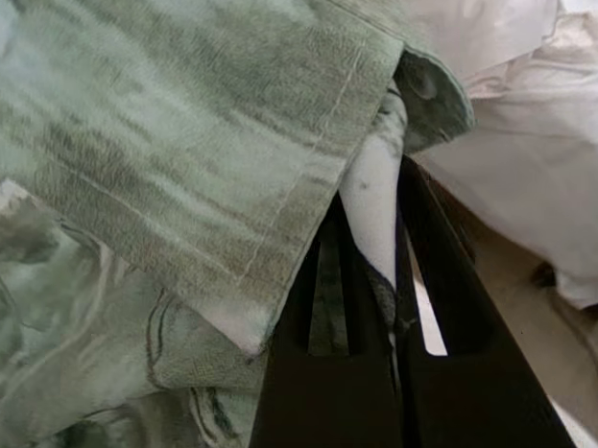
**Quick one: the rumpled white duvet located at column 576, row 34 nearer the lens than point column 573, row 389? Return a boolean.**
true

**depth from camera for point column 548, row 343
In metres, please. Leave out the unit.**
1.390

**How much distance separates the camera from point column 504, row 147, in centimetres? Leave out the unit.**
103.0

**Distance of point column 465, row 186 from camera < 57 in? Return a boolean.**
true

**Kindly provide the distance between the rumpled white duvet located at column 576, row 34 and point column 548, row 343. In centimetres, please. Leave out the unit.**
72.1

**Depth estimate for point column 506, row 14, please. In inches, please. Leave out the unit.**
36.2

